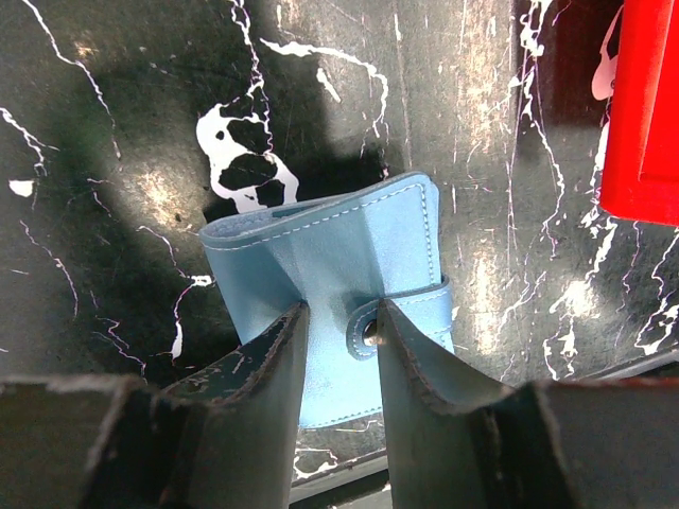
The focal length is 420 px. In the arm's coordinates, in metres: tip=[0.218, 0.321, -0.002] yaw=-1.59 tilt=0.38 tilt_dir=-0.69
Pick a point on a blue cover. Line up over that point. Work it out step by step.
Blue cover: pixel (337, 253)
Going straight down, the gripper lands at: (338, 313)
Offset right in the image: about -0.001 m
Offset up in the image: about 0.029 m
Image right, in the arm's axes = (cos(yaw), sin(yaw)) = (cos(-1.59), sin(-1.59)) = (-0.019, -1.000)
Image up, in the arm's axes = (-sin(yaw), cos(yaw)) = (1.000, -0.019)
Move = offset right * image right + offset up * image up = -0.001 * (-0.019, -1.000) + 0.029 * (1.000, -0.019) = (0.029, 0.000) m
New position = tip + move = (0.218, 0.321) + (0.029, 0.000) = (0.247, 0.321) m
Length of the move = sqrt(0.029^2 + 0.000^2) = 0.029 m
Lined up to begin with (within 0.02 m)? 0.029 >= 0.02, so no
